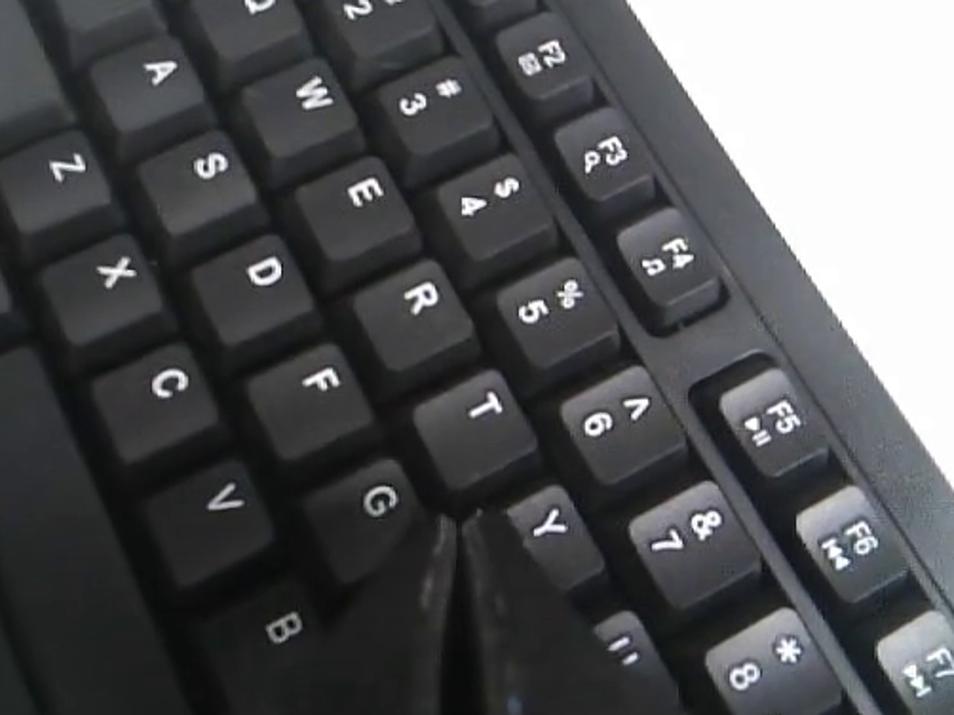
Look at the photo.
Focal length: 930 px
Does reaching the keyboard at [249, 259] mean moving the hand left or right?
left
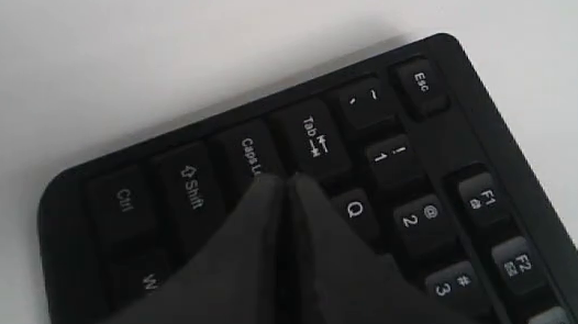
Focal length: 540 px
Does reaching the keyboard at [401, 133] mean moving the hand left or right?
right
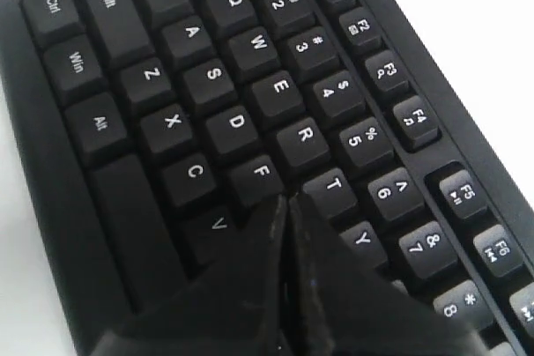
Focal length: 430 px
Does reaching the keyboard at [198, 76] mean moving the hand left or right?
left
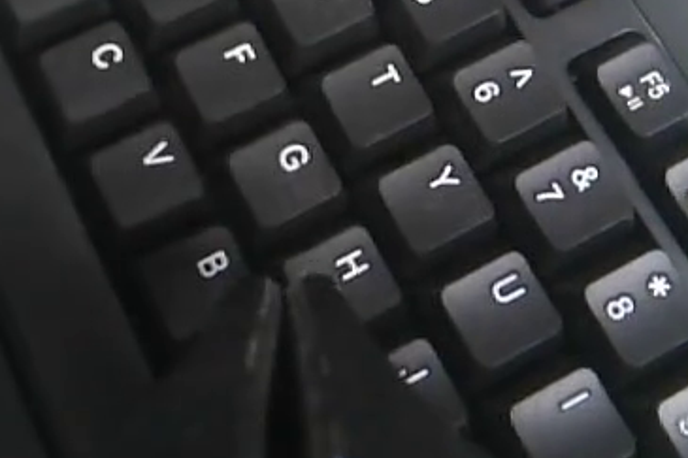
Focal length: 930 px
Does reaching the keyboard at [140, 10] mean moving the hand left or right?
left
